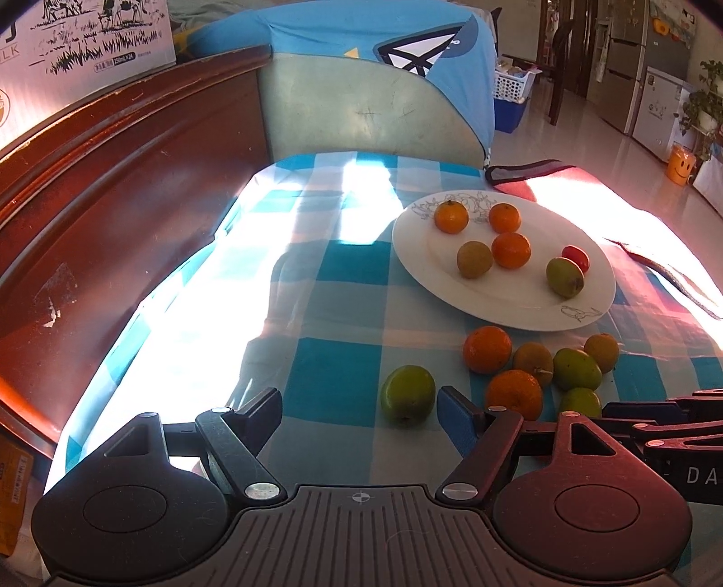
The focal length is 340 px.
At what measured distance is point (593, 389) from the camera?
169 mm

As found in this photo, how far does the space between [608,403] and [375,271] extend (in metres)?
0.195

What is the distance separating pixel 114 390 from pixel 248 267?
0.154 m

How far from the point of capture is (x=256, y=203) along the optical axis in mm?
367

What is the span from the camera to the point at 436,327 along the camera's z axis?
0.227 metres

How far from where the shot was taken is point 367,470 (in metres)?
0.164

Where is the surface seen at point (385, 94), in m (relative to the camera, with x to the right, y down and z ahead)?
(0.029, -0.282, 0.370)

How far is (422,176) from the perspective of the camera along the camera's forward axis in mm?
395

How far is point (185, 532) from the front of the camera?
0.045m

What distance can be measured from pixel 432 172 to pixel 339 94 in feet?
0.537

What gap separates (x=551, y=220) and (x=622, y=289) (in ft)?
0.342

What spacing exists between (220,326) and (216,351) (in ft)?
0.078

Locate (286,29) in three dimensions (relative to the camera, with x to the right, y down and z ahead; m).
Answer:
(-0.097, -0.362, 0.311)

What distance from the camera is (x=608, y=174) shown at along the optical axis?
4.307 ft

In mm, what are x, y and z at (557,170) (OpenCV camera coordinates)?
(254, -185, 359)

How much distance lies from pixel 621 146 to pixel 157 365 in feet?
9.534

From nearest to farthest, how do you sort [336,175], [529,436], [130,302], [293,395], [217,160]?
[529,436], [293,395], [130,302], [217,160], [336,175]

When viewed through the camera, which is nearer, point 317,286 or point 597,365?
point 597,365

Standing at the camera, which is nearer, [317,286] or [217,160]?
[317,286]

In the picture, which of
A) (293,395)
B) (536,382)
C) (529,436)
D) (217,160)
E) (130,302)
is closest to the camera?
(529,436)

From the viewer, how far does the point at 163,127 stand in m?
0.209

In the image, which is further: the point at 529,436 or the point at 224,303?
the point at 224,303

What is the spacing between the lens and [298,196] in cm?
37.1
